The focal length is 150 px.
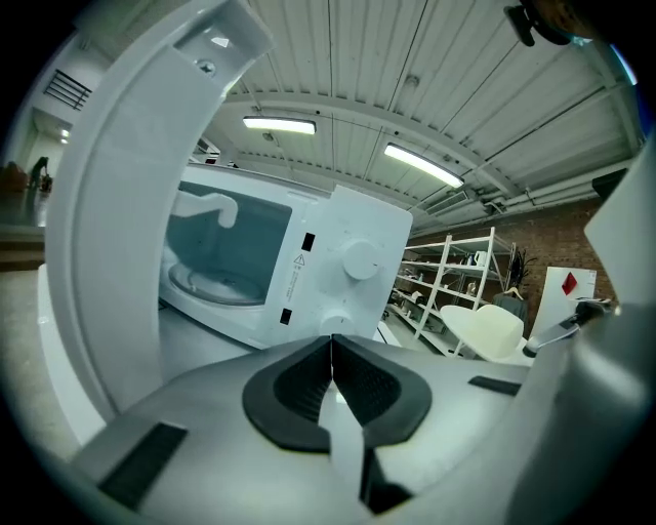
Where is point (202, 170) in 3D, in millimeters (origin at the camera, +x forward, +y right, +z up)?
(177, -193, 139)

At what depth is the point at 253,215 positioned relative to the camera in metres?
0.194

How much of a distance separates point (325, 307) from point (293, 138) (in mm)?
3342

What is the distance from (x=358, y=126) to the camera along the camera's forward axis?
1.807 meters

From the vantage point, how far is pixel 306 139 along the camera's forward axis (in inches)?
94.60

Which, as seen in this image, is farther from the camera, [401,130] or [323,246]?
[401,130]

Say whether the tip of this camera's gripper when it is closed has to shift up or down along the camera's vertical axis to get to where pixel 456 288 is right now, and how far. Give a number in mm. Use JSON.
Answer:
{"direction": "down", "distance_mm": 460}

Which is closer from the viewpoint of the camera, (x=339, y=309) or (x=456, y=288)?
(x=339, y=309)

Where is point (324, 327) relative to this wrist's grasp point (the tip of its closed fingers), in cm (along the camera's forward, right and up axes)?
(4.1, -1.3, -1.4)

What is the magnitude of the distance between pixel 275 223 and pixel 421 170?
3.106 meters

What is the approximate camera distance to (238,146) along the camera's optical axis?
2.895m

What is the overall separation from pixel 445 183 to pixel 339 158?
81.51 inches

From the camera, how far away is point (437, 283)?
246.4cm

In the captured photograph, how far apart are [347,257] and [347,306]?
0.054 metres

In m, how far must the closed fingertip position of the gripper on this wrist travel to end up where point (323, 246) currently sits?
0.085

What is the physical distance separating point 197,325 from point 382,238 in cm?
31.1

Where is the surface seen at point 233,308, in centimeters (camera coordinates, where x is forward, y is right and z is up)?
(20.2, -14.1, -6.8)

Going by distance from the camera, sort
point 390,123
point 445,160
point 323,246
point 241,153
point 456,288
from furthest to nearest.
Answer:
point 241,153, point 456,288, point 445,160, point 390,123, point 323,246

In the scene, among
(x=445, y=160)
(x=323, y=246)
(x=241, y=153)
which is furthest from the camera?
(x=241, y=153)

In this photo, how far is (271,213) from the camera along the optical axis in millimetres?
193

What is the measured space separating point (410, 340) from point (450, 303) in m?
1.154

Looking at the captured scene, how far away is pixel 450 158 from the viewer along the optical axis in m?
1.679

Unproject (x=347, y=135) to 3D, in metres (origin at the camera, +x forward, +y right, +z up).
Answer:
(2.067, 0.300, 2.014)

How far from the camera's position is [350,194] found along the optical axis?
15.7 cm

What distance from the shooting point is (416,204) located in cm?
327.4

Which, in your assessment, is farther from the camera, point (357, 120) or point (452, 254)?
point (452, 254)

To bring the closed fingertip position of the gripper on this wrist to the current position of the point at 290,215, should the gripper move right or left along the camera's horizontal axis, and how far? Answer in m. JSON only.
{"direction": "left", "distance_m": 0.058}
